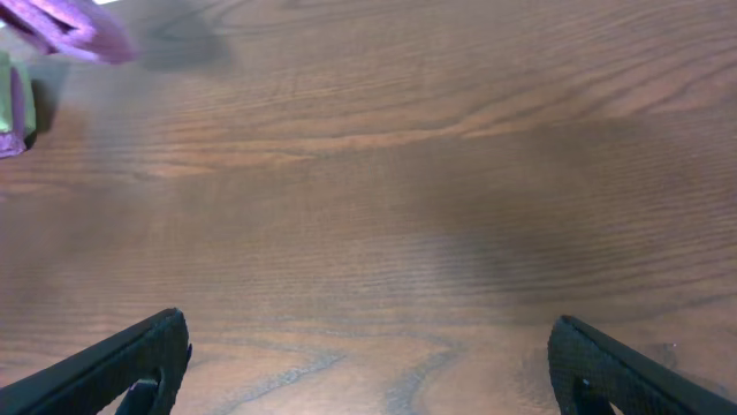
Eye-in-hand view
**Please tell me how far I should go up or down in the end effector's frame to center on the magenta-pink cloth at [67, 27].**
Up 7.9 centimetres

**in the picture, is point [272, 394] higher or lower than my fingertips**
Lower

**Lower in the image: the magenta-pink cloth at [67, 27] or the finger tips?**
The finger tips

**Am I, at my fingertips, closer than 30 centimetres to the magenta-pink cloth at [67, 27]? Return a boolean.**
False

